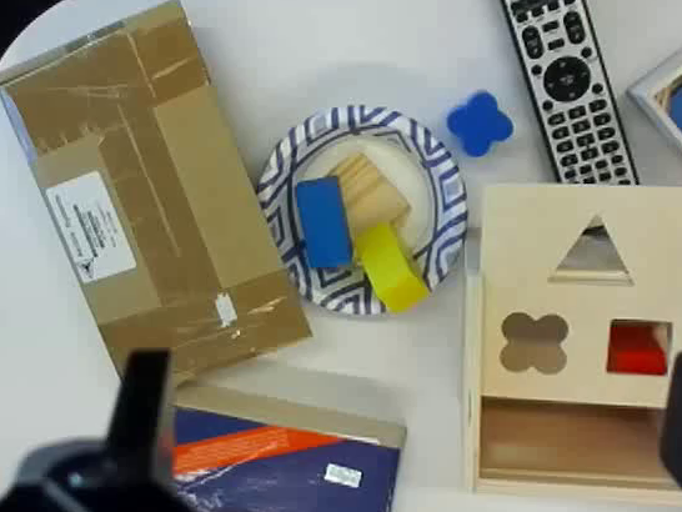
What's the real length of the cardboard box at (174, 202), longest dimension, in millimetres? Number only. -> 252
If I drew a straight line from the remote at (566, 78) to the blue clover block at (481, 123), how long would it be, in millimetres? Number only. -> 61
